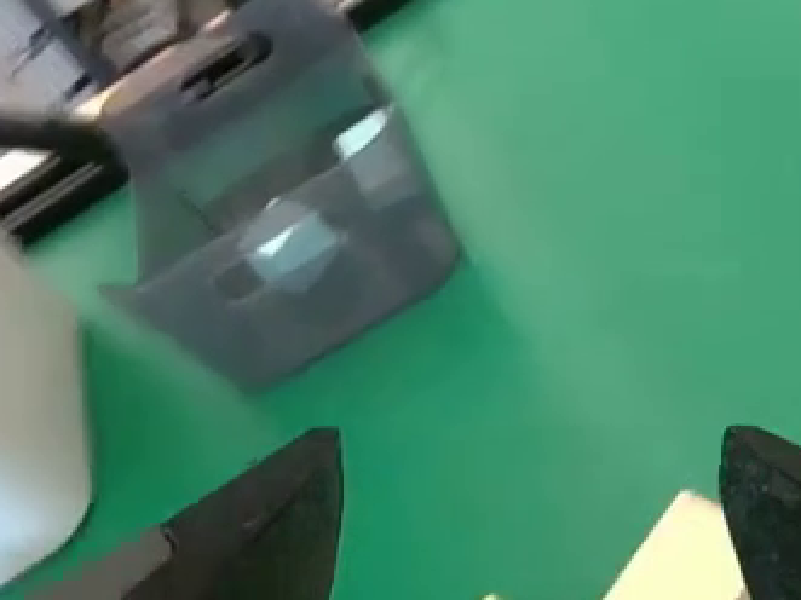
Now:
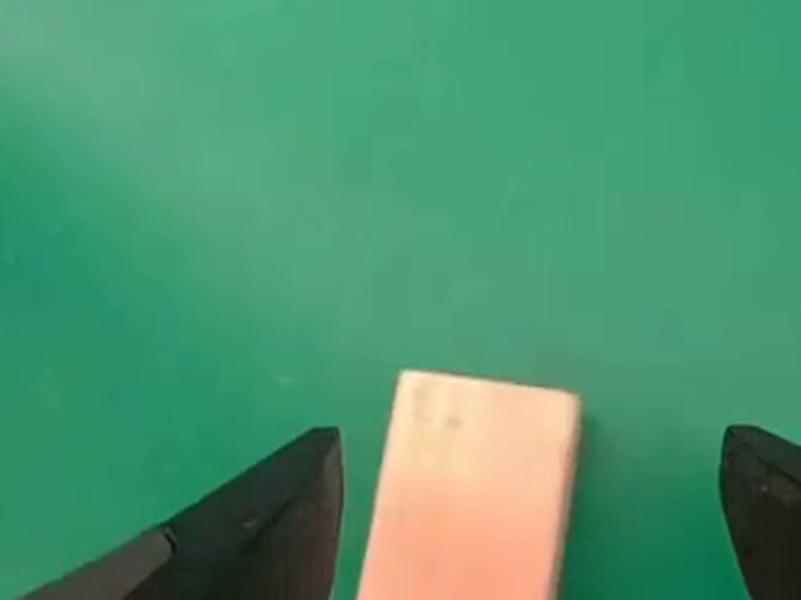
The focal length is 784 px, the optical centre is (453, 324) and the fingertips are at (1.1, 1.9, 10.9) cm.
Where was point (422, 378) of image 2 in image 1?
[685, 497]
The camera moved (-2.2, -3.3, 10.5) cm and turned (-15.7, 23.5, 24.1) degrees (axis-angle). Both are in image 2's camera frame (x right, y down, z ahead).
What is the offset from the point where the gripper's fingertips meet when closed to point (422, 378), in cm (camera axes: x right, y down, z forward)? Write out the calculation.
Match in image 1: (685, 497)
Lens distortion: small
With the camera's turn undone = (685, 497) rotated by (15.7, -23.5, -24.1) degrees = (366, 242)
Disparity in y = 242 − 378 = -136 px
Pixels from centre = 242 − 324 = -82 px
Depth = (focal length × move down − pixels from centre × move ahead) / disparity = (784 × (-3.3) − (-82) × 10.5) / (-136) = (-2587.2 − (-861)) / (-136) = -1726.2 / (-136) = 12.7 cm
Right of the camera = (x − centre x) × depth / focal length = (422 − 453) × 12.7 / 784 = -0.5 cm
Down from the camera = (y − centre y) × depth / focal length = (378 − 324) × 12.7 / 784 = 0.9 cm
From the fingertips = (right, down, depth) − fingertips = (-0.5, 0.9, 12.7) − (1.1, 1.9, 10.9) = (-1.6, -1.0, 1.8) cm
If I closed now, would that point be between the fingertips? no
